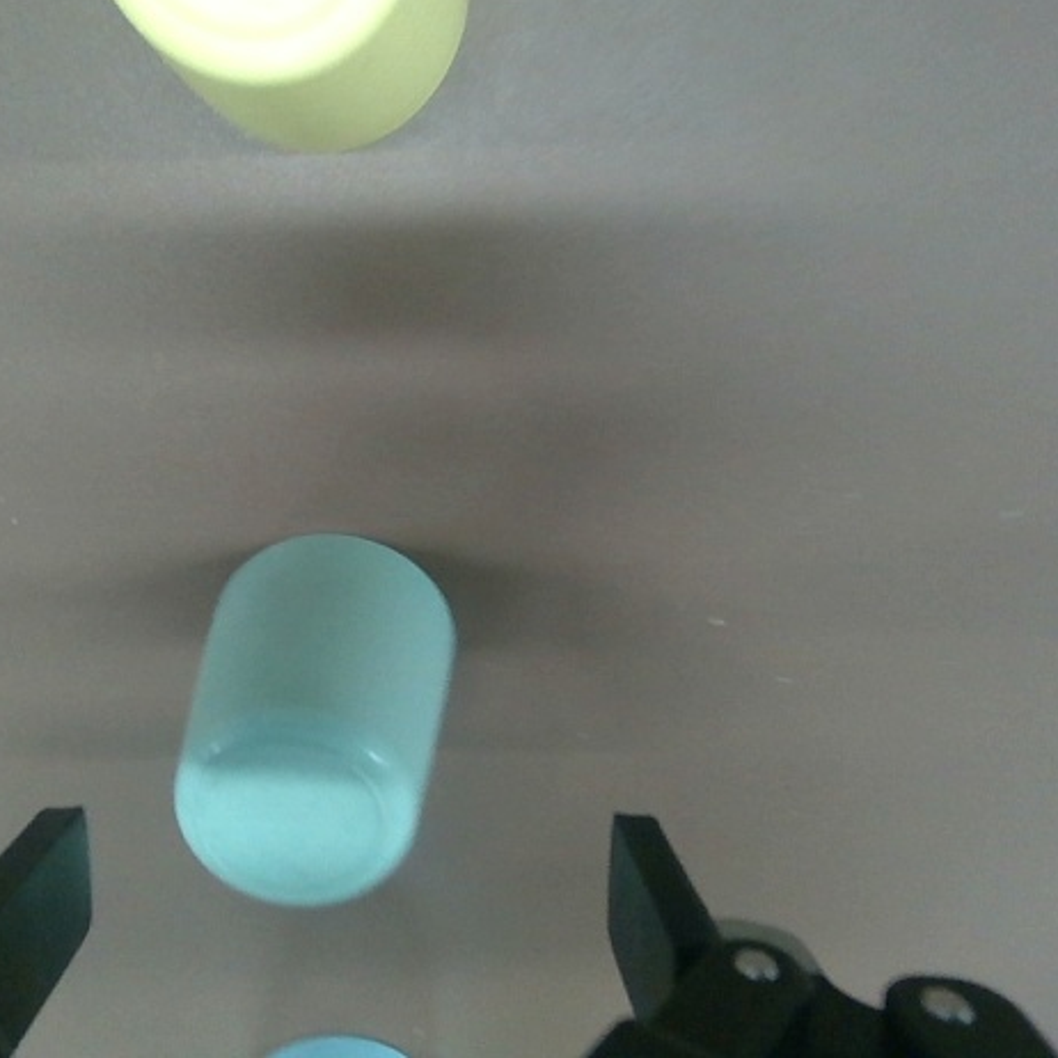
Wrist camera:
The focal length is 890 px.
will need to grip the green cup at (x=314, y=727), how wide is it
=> 6.2 centimetres
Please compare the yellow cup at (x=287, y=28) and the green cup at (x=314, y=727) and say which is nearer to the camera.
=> The yellow cup
